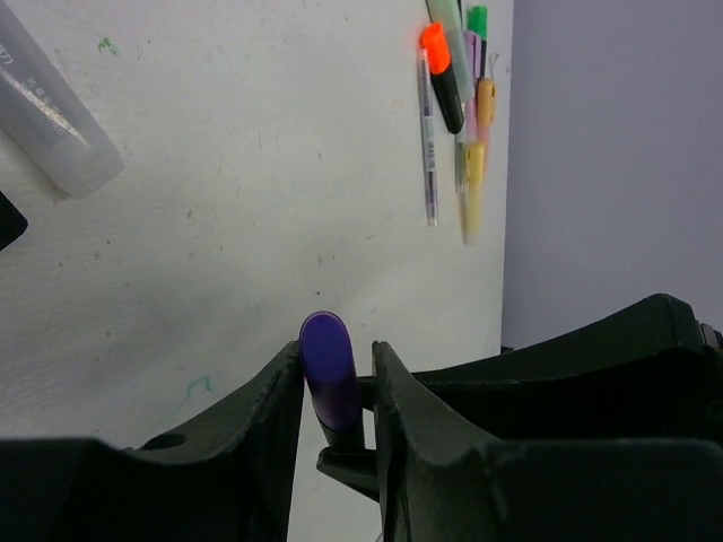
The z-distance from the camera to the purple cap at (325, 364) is 13.2 centimeters.
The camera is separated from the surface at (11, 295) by 14.2 centimeters.
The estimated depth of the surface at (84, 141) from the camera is 14.5 centimeters.
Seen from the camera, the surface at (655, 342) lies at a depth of 12.6 centimeters.
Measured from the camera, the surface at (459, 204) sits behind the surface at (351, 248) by 17.7 centimeters.
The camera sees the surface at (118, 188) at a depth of 16.8 centimeters.
